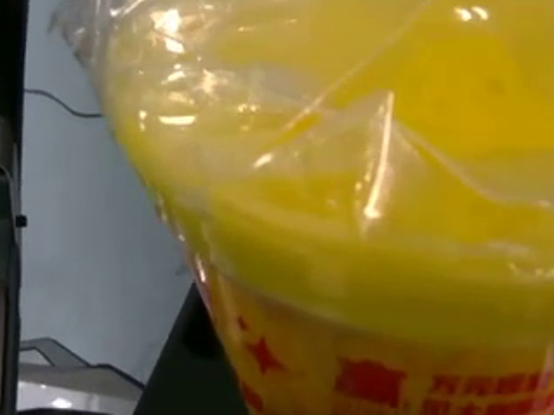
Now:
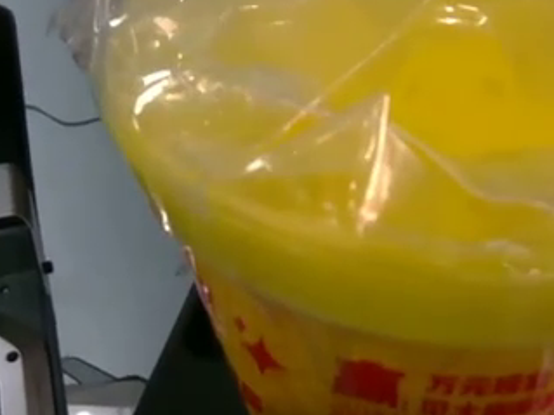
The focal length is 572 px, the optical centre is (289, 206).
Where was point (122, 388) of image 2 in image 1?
[94, 375]
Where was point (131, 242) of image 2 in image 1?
[125, 236]
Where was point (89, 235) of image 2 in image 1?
[85, 225]
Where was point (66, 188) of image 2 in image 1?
[70, 177]
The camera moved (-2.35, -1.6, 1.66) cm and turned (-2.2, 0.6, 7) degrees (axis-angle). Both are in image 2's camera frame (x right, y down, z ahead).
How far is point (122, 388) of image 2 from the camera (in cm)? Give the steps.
Same point in image 1: (94, 375)
Lens distortion: small
With the camera's turn undone = (94, 375) rotated by (2.2, -0.6, -7) degrees = (110, 375)
Shift in y = 375 - 388 = -13 px
Pixels from centre = 375 - 206 = 169 px
Depth = (focal length × move down - pixels from centre × move ahead) / shift = (572 × (-1.6) - 169 × 1.66) / (-13) = (-915.2 - 280.54) / (-13) = -1195.74 / (-13) = 92.0 cm
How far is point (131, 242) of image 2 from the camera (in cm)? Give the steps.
Same point in image 1: (125, 236)
Lens distortion: small
With the camera's turn undone = (125, 236) rotated by (2.2, -0.6, -7) degrees = (122, 234)
Shift in x = 122 - 131 = -9 px, too small to triangulate
Depth ≈ 129.6 cm
